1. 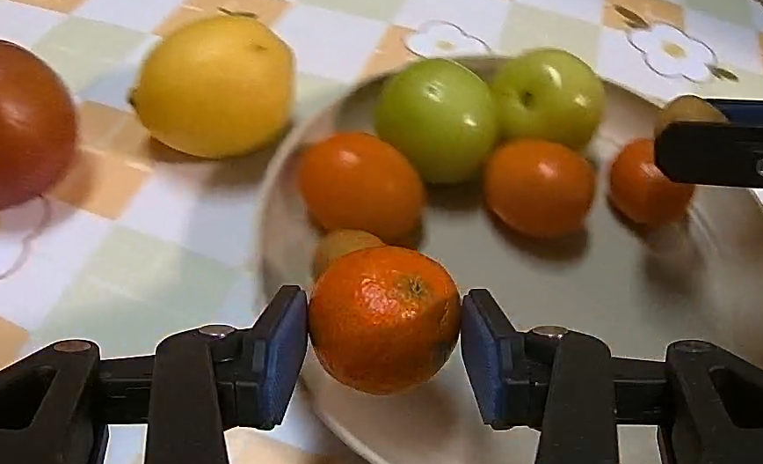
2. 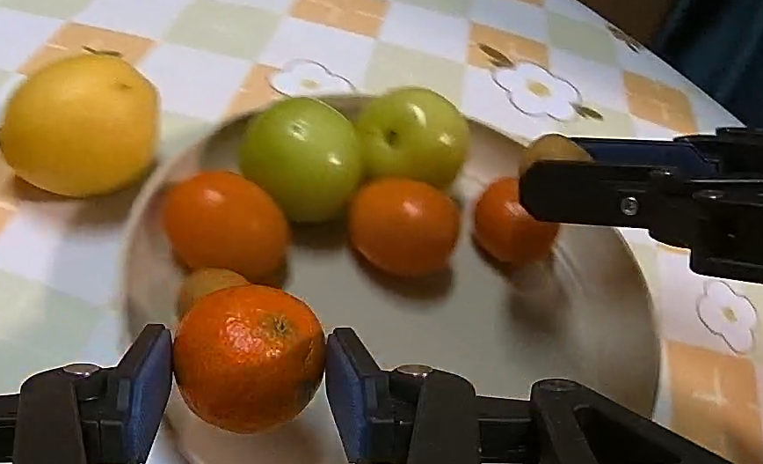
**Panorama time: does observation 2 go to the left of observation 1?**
no

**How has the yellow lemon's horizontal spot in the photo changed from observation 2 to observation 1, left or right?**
right

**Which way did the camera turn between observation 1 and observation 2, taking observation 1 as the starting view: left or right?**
right

